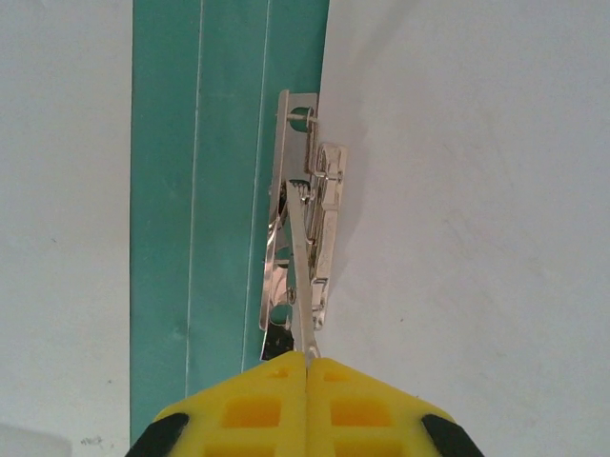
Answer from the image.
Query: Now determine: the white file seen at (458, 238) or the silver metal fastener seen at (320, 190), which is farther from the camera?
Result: the white file
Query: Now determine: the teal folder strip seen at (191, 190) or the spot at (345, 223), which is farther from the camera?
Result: the spot at (345, 223)
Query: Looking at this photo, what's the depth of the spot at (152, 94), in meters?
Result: 0.111 m
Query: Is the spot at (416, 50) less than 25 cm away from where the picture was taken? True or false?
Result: true
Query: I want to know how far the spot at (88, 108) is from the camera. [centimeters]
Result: 11.0 cm
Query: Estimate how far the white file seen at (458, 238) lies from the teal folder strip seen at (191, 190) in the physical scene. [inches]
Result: 4.2 in
